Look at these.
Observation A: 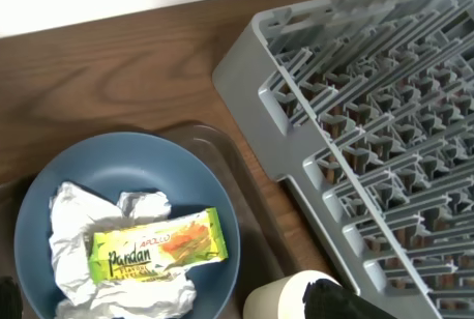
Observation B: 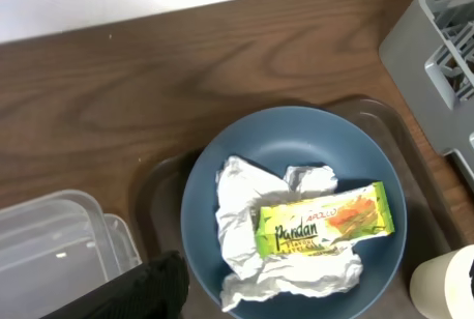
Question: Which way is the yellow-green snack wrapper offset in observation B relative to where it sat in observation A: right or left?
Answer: Right.

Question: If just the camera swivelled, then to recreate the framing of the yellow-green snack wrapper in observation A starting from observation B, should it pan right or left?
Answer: Right.

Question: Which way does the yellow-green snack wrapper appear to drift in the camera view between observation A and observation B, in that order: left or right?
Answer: Right.

